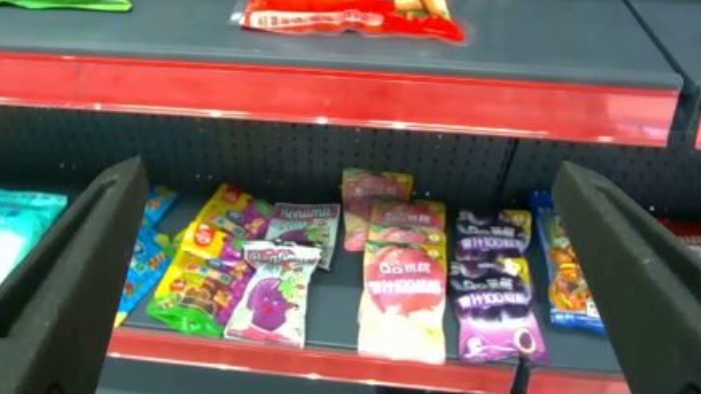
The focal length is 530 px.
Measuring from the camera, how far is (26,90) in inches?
15.46

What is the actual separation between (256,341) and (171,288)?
138mm

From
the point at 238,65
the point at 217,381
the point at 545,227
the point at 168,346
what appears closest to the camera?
the point at 238,65

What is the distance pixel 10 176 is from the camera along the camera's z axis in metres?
0.89

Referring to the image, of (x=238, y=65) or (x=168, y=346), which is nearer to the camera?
(x=238, y=65)

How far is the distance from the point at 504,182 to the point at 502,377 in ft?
1.00

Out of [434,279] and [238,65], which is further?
[434,279]

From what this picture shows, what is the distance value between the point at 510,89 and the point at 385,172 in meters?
0.46

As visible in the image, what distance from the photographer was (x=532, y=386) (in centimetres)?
68.7

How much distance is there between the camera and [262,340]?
66.4cm

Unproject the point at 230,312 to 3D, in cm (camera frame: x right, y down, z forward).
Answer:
(-16.1, 15.5, 69.4)

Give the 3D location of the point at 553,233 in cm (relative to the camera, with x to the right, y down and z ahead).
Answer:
(29.3, 5.5, 78.9)

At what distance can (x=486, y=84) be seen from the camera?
38.7 cm

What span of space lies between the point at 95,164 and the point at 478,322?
2.173 ft

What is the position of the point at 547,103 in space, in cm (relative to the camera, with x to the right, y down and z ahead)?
(14.1, -6.7, 39.3)

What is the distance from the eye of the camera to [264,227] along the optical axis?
783mm

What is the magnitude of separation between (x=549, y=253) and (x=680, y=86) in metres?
0.40

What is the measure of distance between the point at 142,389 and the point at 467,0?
89.8cm

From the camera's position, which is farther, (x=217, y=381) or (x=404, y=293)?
(x=217, y=381)

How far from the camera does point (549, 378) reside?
0.68 metres

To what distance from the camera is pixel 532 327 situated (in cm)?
70.3

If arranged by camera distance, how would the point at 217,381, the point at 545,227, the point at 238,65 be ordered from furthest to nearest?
the point at 217,381
the point at 545,227
the point at 238,65

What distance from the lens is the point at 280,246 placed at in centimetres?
74.5
